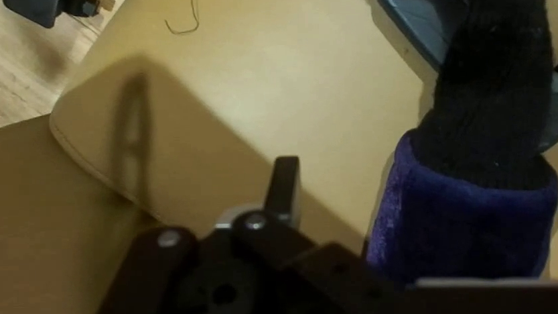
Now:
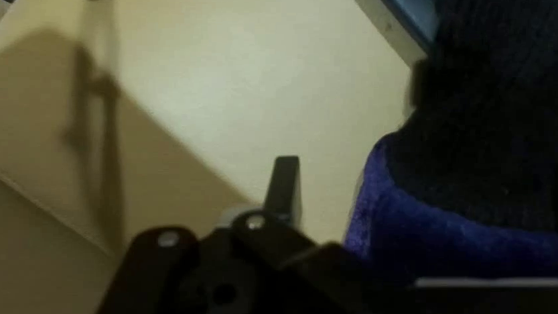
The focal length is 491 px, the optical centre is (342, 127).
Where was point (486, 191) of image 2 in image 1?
[483, 164]
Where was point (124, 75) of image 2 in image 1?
[201, 91]
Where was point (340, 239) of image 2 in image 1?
[369, 215]
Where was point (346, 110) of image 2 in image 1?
[374, 114]
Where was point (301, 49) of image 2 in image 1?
[340, 69]
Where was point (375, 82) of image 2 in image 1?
[396, 92]
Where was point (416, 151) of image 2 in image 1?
[433, 139]
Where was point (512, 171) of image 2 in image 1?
[500, 150]
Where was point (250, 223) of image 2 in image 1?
on the gripper
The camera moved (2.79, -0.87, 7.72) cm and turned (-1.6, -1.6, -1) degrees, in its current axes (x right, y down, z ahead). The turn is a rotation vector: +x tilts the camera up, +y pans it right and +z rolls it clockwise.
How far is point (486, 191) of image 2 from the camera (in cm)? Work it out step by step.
Match in image 1: (483, 164)
Lens distortion: small
Corrected for the turn = (483, 164) rotated by (1.6, 1.6, 1) degrees = (497, 153)
Parallax in y = 153 - 191 = -38 px
Pixels from centre = 153 - 127 = 26 px
Depth = (focal length × move down - pixels from centre × move ahead) / parallax = (491 × (-0.87) - 26 × 7.72) / (-38) = (-427.17 - 200.72) / (-38) = -627.89 / (-38) = 16.5 cm
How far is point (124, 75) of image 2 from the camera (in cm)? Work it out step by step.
Match in image 1: (201, 91)
Lens distortion: small
Corrected for the turn = (201, 91) rotated by (1.6, 1.6, 1) degrees = (216, 75)
Parallax in x = 216 - 124 = 92 px
Pixels from centre = 216 - 342 = -126 px
Depth = (focal length × move right - pixels from centre × move ahead) / parallax = (491 × 2.79 - (-126) × 7.72) / 92 = (1369.89 - (-972.72)) / 92 = 2342.61 / 92 = 25.5 cm
